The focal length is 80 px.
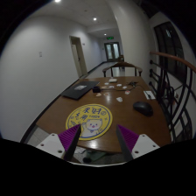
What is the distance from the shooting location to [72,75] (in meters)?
2.69

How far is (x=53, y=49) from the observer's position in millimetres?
1582

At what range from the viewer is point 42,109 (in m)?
1.54

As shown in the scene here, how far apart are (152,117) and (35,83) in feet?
6.59

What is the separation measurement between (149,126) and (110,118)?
0.17 metres

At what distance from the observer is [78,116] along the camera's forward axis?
0.36 metres

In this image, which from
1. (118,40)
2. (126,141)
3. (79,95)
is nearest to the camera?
(126,141)

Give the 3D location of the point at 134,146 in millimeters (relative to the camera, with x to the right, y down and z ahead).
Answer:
(42, 57, 67)

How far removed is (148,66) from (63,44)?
100.36 inches

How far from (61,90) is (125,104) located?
2281 millimetres

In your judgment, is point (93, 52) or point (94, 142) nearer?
point (94, 142)

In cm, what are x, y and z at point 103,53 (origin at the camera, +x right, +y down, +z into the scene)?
(48.7, -386.0, 594.2)

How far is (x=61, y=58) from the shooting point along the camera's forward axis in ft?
6.56

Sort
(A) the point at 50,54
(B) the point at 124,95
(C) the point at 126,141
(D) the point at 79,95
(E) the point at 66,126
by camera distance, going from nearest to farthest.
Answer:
(C) the point at 126,141 < (E) the point at 66,126 < (B) the point at 124,95 < (D) the point at 79,95 < (A) the point at 50,54

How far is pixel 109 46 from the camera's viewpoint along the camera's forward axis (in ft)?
17.79

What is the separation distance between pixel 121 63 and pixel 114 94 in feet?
3.44

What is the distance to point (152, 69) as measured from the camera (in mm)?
1219

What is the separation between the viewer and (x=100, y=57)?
5.93 meters

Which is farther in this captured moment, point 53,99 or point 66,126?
point 53,99

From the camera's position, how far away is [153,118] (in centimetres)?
26.3

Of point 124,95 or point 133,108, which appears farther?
point 124,95

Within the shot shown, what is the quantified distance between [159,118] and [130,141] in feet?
0.96

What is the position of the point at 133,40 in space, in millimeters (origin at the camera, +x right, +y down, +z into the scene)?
(694, -1121, 1055)
